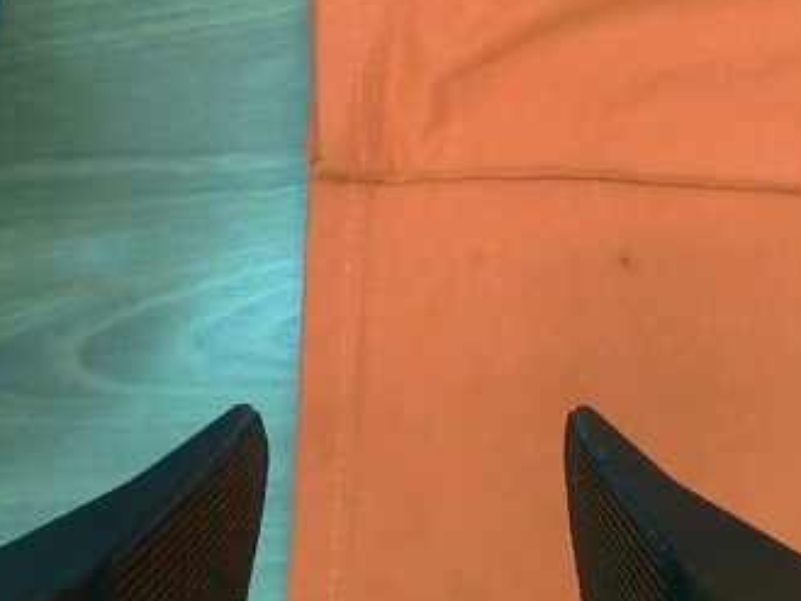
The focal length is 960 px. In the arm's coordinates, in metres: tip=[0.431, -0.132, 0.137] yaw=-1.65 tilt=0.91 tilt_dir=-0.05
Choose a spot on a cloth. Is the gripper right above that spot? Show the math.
Cloth: pixel (792, 149)
Spot straight below the gripper: (441, 391)
Gap right in the picture ≈ 0.096 m
Gap up in the picture ≈ 0.066 m
Picture right, in the arm's axes = (cos(yaw), sin(yaw)) = (cos(-1.65), sin(-1.65)) = (-0.079, -0.997)
Picture up, in the arm's axes = (-sin(yaw), cos(yaw)) = (0.997, -0.079)
Move = gap right × picture right + gap up × picture up = 0.096 × (-0.079, -0.997) + 0.066 × (0.997, -0.079) = (0.058, -0.101) m
New position = tip + move = (0.431, -0.132) + (0.058, -0.101) = (0.489, -0.233) m
Distance to move = √(0.058² + (-0.101)²) = 0.116 m
Lined up (within 0.02 m)? 0.116 ≥ 0.02, so no
